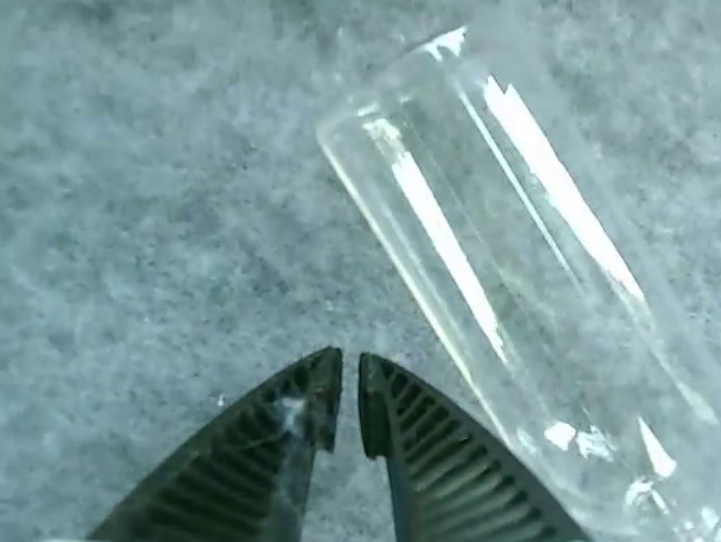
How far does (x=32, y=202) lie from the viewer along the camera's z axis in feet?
0.40

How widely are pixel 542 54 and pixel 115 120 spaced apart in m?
0.09

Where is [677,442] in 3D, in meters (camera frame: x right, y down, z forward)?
(0.074, 0.040, 0.143)

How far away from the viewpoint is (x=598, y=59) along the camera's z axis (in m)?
0.14

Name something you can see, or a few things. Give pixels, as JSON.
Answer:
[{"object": "smooth clear bottle", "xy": [520, 293]}]

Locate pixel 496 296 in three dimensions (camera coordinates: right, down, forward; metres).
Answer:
(0.030, 0.006, 0.137)

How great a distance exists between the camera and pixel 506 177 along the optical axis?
0.450 feet

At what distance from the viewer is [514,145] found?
0.451ft

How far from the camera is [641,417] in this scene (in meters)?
0.14

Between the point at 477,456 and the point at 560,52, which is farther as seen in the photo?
the point at 560,52

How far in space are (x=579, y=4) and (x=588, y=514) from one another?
0.12 meters

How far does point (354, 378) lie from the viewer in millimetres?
132

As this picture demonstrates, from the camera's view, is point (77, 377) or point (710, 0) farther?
point (710, 0)

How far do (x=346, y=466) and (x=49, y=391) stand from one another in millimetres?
59

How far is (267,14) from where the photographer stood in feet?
0.42

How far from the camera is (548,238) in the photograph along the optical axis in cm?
13.9

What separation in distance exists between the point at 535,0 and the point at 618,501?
115 mm

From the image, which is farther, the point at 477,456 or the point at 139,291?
the point at 139,291
